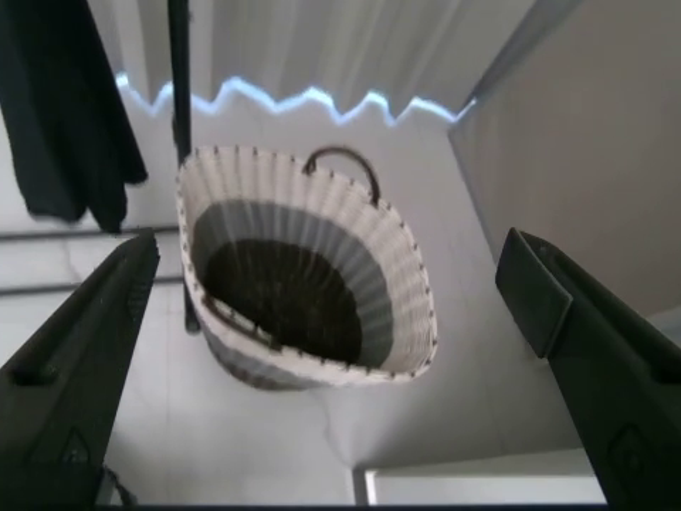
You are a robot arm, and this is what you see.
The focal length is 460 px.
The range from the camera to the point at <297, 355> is 673 millimeters.
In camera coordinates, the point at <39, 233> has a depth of 1048 millimeters.
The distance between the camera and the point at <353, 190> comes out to 831 millimeters.
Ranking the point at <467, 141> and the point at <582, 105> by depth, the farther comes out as the point at <467, 141>.
